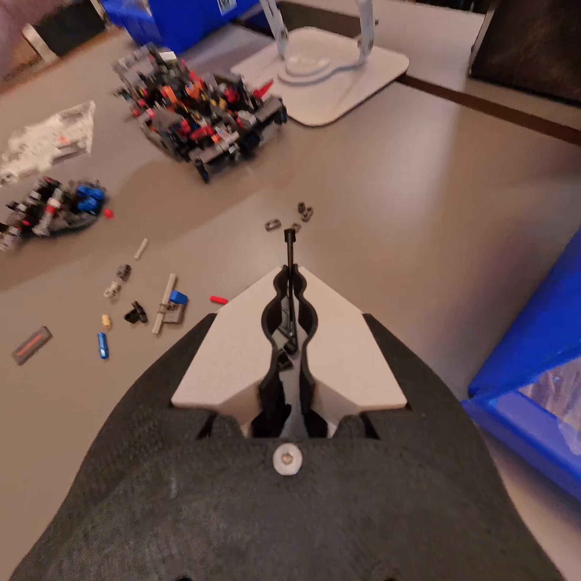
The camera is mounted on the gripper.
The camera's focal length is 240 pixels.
Input: Of the two, the spot at pixel [285, 53] and the spot at pixel [243, 249], which one is farther back?
Output: the spot at pixel [285, 53]
Input: How far into the scene is the spot at pixel [580, 326], counting from the camera?
Output: 6.9 centimeters
Input: closer one? the spot at pixel [474, 30] / the spot at pixel [430, 313]
Output: the spot at pixel [430, 313]
Input: Looking at this photo, is the spot at pixel [256, 330] farther from the camera than the spot at pixel [224, 280]?
Output: no
Input: Now find how far the spot at pixel [256, 330] is from the spot at pixel [224, 280].
Output: 13.9 centimeters
